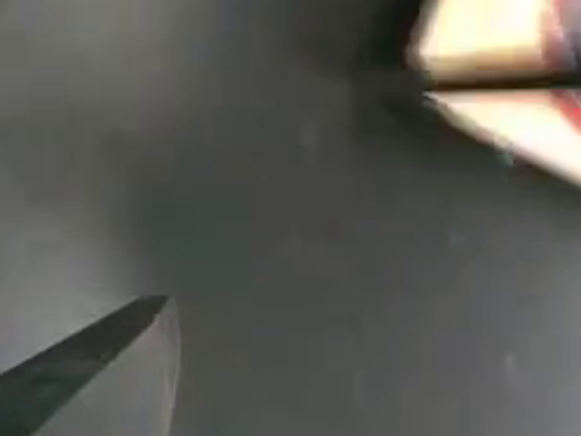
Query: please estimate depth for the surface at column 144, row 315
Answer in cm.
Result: 9.7 centimeters.
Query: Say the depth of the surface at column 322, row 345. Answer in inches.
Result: 10.9 inches.
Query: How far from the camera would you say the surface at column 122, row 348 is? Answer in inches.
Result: 3.4 inches.
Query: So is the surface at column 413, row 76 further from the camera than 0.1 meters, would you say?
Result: Yep.
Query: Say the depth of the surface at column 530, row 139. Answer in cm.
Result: 23.6 centimeters.
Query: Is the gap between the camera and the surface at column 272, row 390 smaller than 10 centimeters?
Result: Nope.
